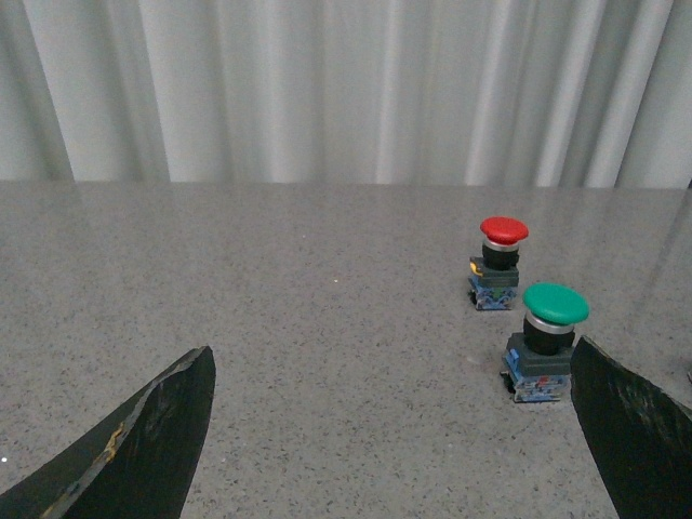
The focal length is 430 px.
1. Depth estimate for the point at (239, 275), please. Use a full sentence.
The distance between the lens and the point at (239, 275) is 16.8 inches.
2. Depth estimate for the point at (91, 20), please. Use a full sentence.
The distance between the lens and the point at (91, 20) is 22.9 inches.
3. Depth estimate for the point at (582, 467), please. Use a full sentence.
The distance between the lens and the point at (582, 467) is 9.7 inches.
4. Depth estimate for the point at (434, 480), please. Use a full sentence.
The distance between the lens and the point at (434, 480) is 9.4 inches.
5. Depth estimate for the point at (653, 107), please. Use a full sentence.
The distance between the lens and the point at (653, 107) is 24.1 inches.
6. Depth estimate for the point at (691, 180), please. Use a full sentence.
The distance between the lens and the point at (691, 180) is 25.3 inches.
